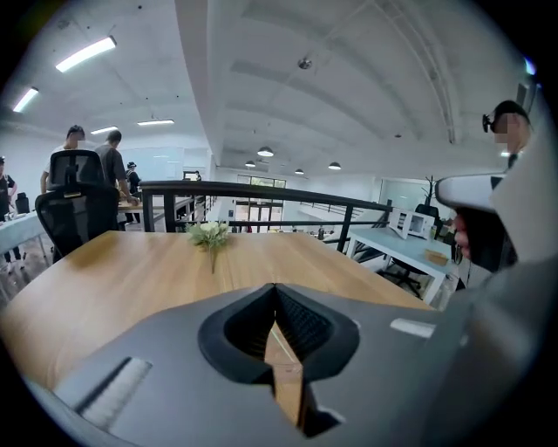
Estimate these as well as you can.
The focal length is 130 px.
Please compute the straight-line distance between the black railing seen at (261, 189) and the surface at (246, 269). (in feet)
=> 1.7
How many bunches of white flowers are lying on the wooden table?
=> One bunch
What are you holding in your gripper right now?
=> Nothing appears to be held in the gripper.
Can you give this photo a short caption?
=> Gripper over a wooden table in a busy office
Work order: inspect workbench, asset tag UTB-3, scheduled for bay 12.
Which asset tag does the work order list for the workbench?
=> UTB-3
